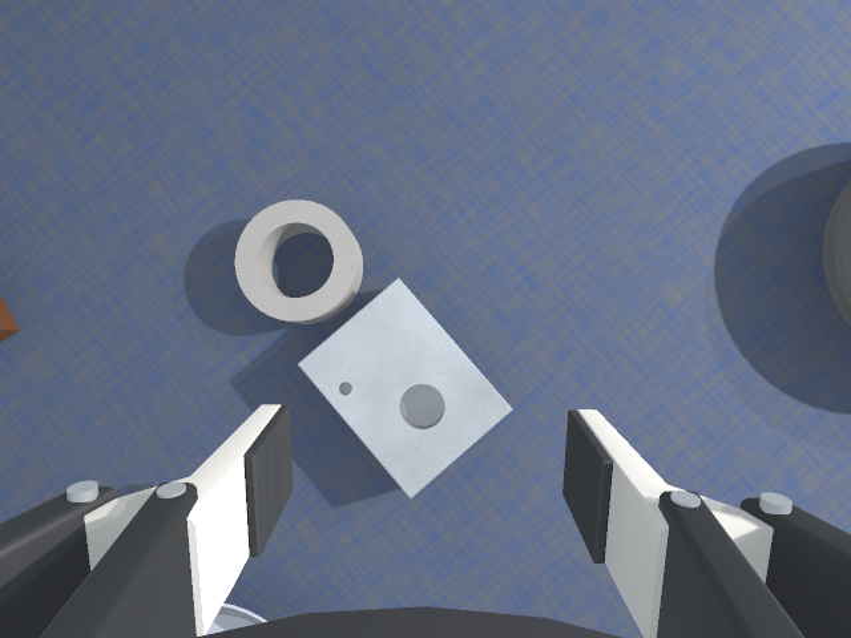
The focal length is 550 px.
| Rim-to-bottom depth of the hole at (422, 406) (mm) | 11 |
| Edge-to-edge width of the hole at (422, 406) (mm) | 18 |
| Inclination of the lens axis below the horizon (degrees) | 86 |
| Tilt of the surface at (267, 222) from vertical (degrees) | 89 |
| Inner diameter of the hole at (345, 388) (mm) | 5 |
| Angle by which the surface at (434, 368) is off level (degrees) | 0 |
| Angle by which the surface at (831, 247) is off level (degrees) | 72 |
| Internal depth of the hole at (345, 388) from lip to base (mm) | 7 |
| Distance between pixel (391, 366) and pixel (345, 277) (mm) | 43 |
